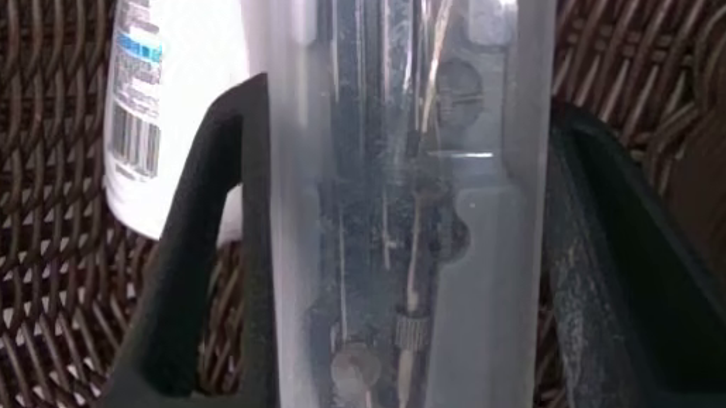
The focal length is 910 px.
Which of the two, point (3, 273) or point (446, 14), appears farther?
point (3, 273)

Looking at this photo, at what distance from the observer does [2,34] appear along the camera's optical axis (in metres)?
0.203

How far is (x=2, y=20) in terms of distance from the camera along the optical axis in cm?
20.1

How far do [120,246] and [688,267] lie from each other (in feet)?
0.598

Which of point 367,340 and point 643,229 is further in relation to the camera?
point 367,340

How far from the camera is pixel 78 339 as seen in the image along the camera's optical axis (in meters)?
0.258

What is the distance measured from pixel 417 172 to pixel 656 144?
67 millimetres

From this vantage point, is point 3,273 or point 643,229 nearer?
point 643,229

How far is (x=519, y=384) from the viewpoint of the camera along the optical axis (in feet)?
0.501

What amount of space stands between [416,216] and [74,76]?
0.118m

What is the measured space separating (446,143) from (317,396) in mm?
47

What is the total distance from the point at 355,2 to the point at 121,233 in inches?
5.83

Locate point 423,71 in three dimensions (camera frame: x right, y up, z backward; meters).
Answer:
(0.009, 0.020, -0.134)

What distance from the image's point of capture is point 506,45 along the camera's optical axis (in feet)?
0.441

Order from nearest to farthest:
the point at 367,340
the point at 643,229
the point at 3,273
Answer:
the point at 643,229 → the point at 367,340 → the point at 3,273

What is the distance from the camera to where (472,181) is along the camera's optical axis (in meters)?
0.140

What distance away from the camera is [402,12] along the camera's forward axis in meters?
0.132

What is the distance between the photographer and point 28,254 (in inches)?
9.41

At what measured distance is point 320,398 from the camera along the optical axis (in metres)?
0.151

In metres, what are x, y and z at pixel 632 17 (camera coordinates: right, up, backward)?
(0.053, 0.037, -0.180)

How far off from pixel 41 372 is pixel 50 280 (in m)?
0.025

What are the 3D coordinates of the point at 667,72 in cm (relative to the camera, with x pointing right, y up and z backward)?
(6.0, 2.6, -17.8)

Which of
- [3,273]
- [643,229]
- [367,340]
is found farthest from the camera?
[3,273]
